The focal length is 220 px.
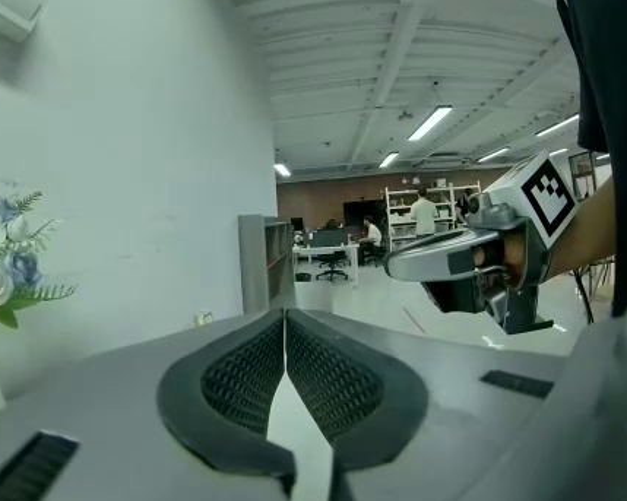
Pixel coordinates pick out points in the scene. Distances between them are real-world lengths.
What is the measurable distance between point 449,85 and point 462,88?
0.277 meters

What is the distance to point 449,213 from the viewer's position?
5.126 m

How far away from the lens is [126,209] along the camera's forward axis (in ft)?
1.345

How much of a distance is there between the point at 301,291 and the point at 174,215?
4.869ft

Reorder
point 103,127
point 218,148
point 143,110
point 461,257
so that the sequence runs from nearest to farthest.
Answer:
point 461,257 → point 103,127 → point 143,110 → point 218,148

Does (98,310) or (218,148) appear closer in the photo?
(98,310)

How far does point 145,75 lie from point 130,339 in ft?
2.353

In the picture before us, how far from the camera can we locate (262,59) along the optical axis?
1654 mm

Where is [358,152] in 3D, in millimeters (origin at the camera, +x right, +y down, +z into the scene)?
(1015, -2055, 4398)

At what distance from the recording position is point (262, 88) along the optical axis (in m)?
1.652

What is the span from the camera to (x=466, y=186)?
4958 millimetres

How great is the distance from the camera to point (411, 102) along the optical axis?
9.327 ft

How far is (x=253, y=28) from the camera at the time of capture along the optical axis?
4.142ft

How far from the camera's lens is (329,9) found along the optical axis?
1160 millimetres

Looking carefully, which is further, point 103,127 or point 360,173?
point 360,173

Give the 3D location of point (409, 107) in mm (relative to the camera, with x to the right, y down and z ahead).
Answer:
(1572, -2130, 2866)

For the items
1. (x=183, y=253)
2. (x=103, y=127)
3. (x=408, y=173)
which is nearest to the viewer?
(x=103, y=127)

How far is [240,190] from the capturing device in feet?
3.822

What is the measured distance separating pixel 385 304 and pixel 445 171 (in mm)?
3737

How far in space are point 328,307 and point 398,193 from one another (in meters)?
4.165

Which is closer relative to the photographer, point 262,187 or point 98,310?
point 98,310

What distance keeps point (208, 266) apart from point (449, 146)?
5681 mm

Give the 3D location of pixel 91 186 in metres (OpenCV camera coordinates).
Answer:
(-0.455, -0.111, 0.308)
